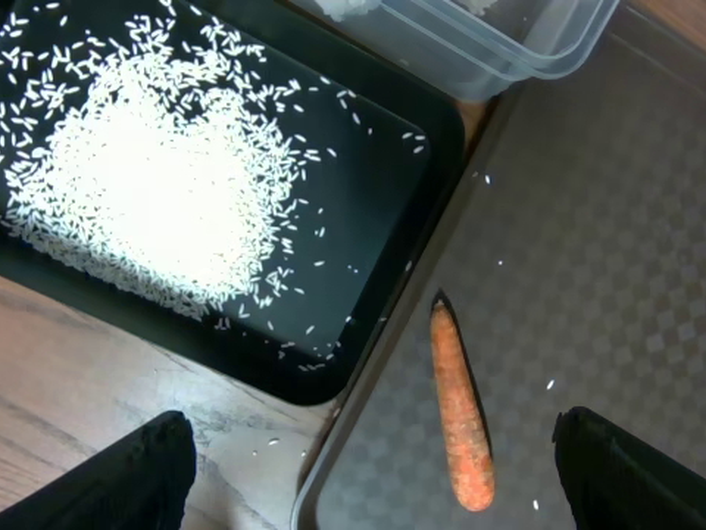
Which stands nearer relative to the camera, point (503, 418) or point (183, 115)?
point (183, 115)

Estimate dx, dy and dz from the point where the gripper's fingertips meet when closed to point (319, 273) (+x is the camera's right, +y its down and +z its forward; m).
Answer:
(-0.023, -0.029, 0.201)

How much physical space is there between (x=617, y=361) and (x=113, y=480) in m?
0.330

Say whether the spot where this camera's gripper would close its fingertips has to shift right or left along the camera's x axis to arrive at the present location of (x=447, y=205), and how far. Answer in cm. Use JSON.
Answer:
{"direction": "right", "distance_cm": 5.8}

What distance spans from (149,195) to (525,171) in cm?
23.4

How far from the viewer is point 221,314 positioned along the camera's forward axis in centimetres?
29.3

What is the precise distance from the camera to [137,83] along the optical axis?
0.924 feet

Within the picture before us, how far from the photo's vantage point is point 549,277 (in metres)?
0.310

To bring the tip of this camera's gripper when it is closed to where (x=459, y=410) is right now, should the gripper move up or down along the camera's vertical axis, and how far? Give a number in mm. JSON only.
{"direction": "down", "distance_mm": 55}

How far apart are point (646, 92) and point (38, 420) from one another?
1.439 ft

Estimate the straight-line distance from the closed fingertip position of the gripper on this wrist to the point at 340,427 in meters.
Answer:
0.218

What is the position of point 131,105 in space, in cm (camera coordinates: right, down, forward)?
(-12.9, -9.3, 28.2)

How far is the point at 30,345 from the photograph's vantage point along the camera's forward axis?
0.289 meters

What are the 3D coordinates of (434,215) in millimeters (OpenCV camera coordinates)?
(51, -30, 295)

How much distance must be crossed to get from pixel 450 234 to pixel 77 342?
237mm

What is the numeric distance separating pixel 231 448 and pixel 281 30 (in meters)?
0.256

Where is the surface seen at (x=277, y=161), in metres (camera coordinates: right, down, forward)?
(-0.045, -0.063, 0.291)

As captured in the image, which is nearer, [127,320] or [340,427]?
[127,320]

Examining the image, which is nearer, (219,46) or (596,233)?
(219,46)

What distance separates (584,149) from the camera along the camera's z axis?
30.8cm

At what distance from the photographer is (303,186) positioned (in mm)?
293

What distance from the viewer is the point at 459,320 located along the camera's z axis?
0.307 m

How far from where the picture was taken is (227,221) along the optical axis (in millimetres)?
290

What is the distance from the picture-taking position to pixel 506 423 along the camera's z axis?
12.33 inches

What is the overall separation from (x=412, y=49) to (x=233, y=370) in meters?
0.206
